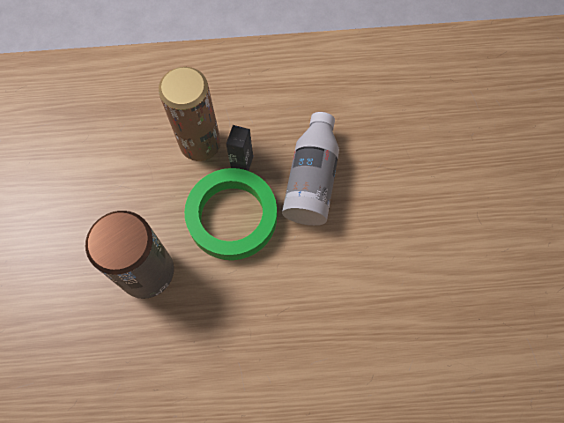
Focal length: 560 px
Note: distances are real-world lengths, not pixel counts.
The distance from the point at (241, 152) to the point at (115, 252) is 7.4 inches.
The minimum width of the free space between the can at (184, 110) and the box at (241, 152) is 0.9 inches.
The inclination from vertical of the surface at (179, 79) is 90 degrees.
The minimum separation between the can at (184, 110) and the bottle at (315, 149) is 3.8 inches.
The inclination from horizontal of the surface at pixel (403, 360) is 0 degrees.
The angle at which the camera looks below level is 70 degrees.
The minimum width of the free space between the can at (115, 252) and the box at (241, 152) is 5.1 inches.
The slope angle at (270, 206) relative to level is 0 degrees.
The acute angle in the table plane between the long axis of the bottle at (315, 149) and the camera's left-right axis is 79 degrees.
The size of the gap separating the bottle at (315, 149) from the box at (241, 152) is 2.0 inches.
